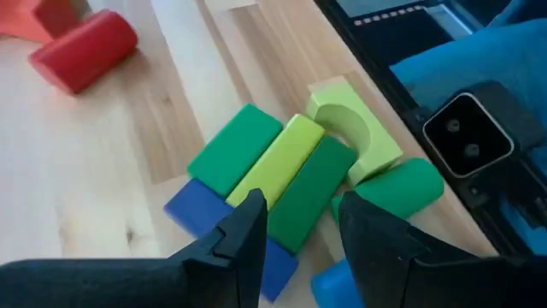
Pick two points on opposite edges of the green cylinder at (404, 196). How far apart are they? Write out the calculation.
Physical size: about 2.6 cm
Edge pixels: (392, 170), (413, 214)
Size in the image = sqrt((413 - 392)^2 + (214 - 170)^2) = 49 px
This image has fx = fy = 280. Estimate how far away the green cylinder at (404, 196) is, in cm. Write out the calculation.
Depth = focal length * physical size / size in the image = 280 * 2.6 / 49 = 14.9 cm
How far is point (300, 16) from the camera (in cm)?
24.8
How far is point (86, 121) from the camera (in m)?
0.18
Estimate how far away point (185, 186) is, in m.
0.15
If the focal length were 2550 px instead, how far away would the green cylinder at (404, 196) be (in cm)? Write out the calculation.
Depth = focal length * physical size / size in the image = 2550 * 2.6 / 49 = 135.3 cm
